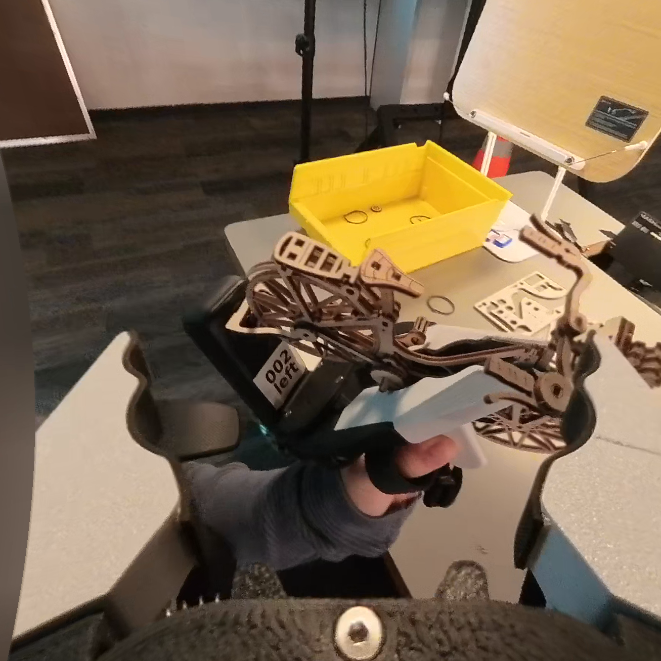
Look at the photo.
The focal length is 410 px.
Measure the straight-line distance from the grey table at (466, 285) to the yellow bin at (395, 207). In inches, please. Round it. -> The distance of the grey table at (466, 285) from the yellow bin at (395, 207) is about 9 inches.
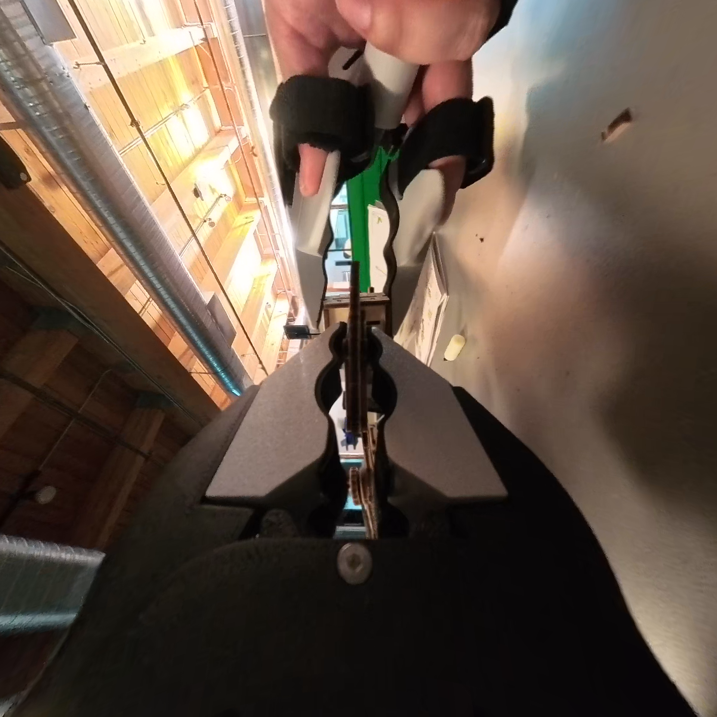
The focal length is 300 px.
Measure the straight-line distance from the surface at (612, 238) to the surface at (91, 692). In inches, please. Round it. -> The distance of the surface at (612, 238) from the surface at (91, 692) is about 5 inches.
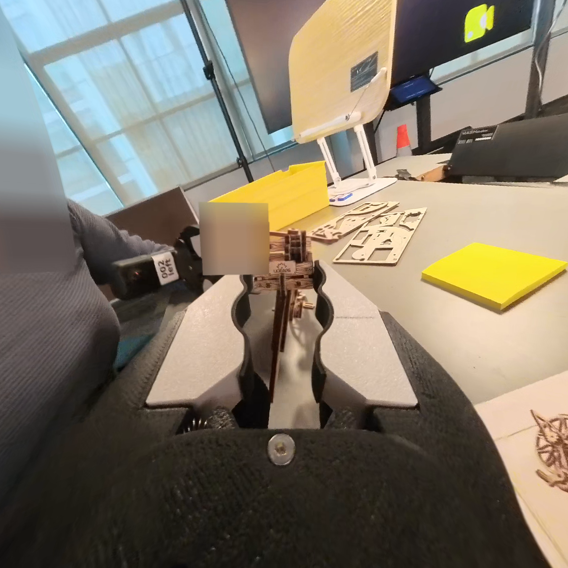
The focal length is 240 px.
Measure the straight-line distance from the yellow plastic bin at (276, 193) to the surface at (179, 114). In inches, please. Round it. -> The distance of the yellow plastic bin at (276, 193) from the surface at (179, 114) is about 103 inches.
